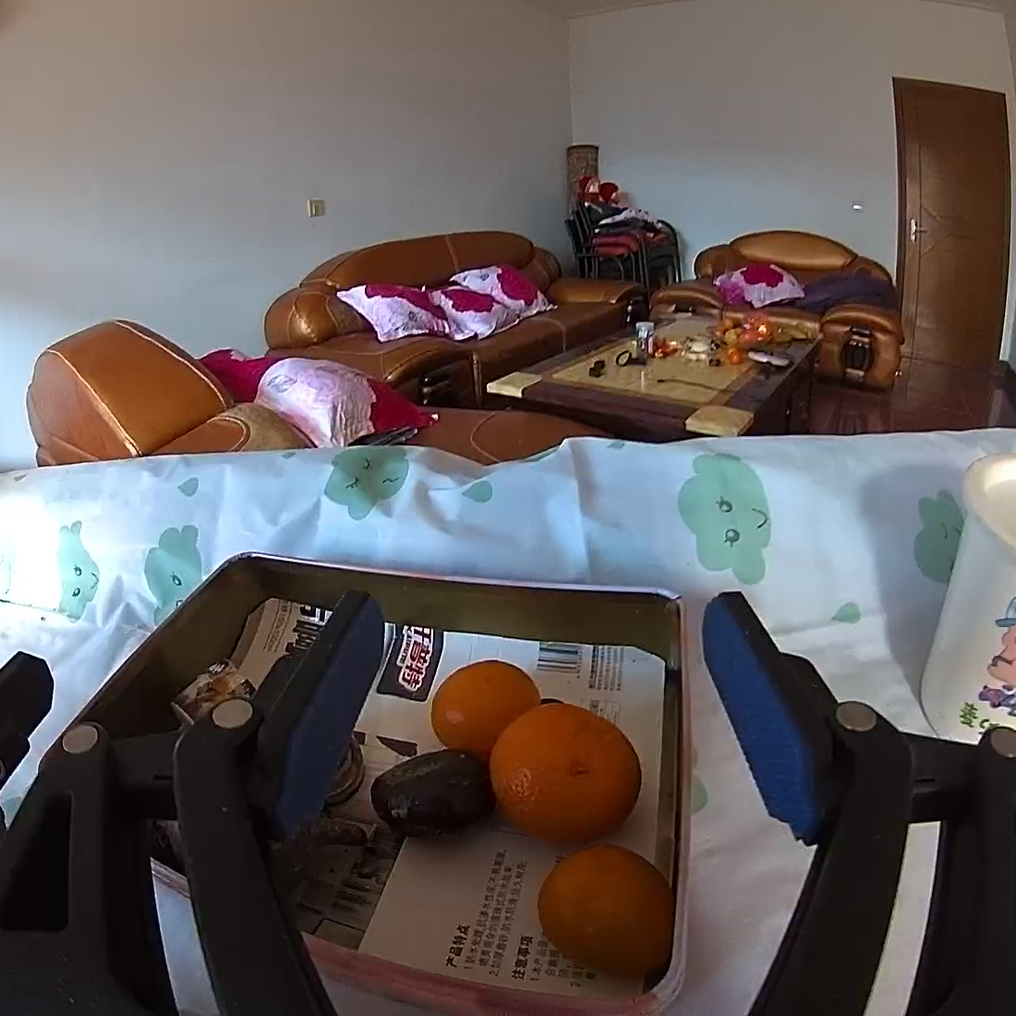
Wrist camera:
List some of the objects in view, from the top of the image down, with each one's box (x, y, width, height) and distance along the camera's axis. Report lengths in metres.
brown wooden door: [894, 79, 116, 288], 2.750 m
brown leather sofa: [264, 231, 382, 174], 2.312 m
brown leather sofa: [651, 231, 253, 159], 2.739 m
pink floral pillow: [713, 263, 91, 45], 3.161 m
pink floral pillow: [451, 265, 104, 52], 2.992 m
pink floral pillow: [338, 284, 116, 59], 2.302 m
pink floral pillow: [429, 285, 94, 56], 2.601 m
wooden coffee table: [487, 316, 332, 125], 1.509 m
brown leather sofa: [27, 321, 572, 145], 0.958 m
pink floral pillow: [200, 350, 236, 97], 1.278 m
metal tray: [79, 554, 612, 462], 0.210 m
orange fruit: [430, 660, 110, 101], 0.177 m
orange fruit: [490, 703, 151, 141], 0.139 m
orange fruit: [538, 845, 137, 132], 0.103 m

